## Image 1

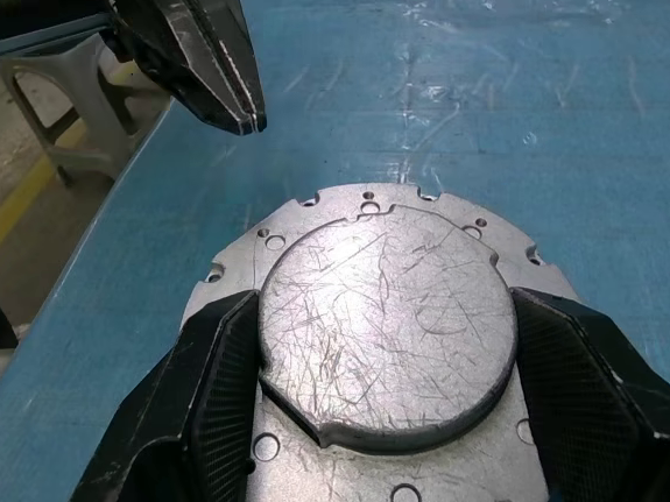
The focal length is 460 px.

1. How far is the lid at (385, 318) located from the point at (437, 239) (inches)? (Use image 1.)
1.0
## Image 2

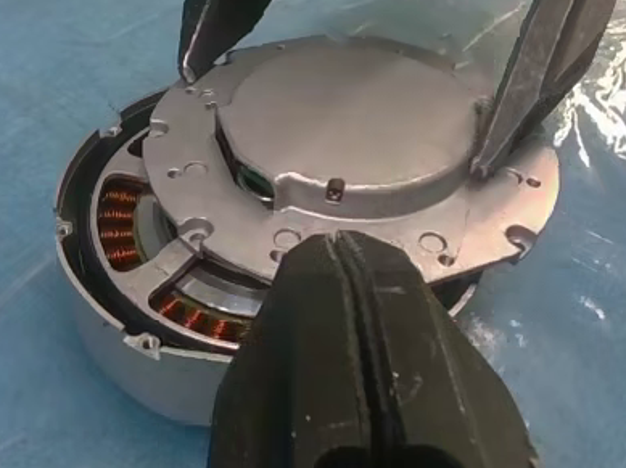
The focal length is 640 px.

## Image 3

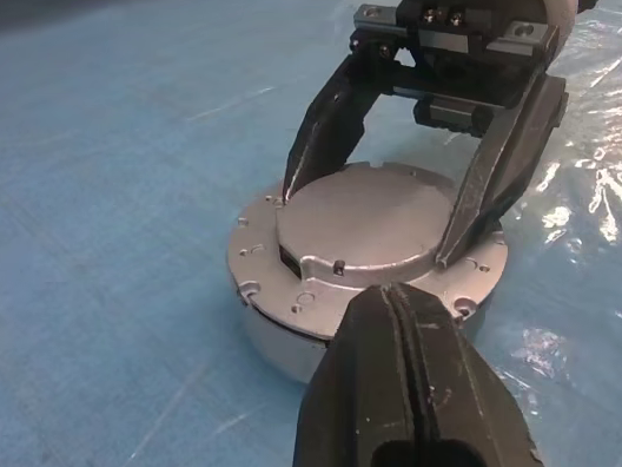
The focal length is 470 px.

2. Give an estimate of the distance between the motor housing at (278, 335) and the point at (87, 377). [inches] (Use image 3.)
3.8
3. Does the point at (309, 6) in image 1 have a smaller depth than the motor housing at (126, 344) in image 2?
no
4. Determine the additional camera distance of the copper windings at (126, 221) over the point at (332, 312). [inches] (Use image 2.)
2.6
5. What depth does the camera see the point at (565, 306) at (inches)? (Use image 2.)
7.5
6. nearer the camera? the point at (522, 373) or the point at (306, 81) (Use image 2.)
point at (306, 81)
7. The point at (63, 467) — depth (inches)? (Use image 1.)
5.1
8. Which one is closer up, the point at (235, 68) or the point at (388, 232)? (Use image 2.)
point at (388, 232)
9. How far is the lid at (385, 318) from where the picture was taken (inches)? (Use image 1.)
3.7
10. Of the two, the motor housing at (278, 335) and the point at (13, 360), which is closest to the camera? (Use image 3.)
motor housing at (278, 335)
